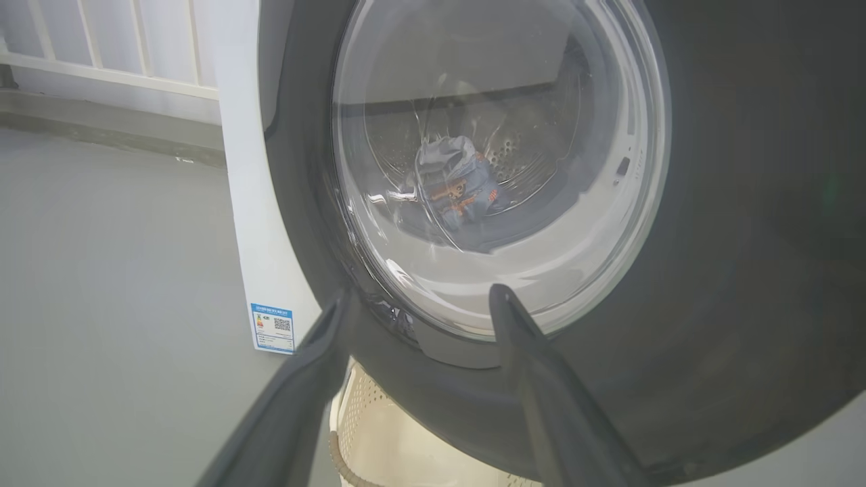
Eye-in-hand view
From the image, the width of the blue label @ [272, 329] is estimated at 3.0 inches.
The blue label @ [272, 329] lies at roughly 22.2 inches from the camera.
